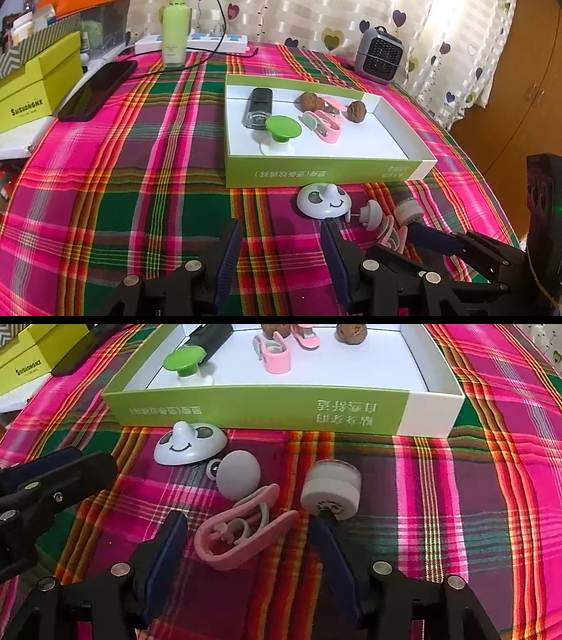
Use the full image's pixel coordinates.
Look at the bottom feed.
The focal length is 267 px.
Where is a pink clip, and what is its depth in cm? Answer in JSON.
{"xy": [242, 536], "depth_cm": 11.4}
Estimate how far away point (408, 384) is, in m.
0.171
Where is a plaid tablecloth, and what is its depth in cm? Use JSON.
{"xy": [467, 505], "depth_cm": 10.7}
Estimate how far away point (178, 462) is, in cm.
14.3
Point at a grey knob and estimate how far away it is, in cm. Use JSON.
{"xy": [238, 474], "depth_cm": 13.0}
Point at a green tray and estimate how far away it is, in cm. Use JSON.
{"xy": [259, 412], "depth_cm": 15.7}
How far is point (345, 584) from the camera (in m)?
0.073
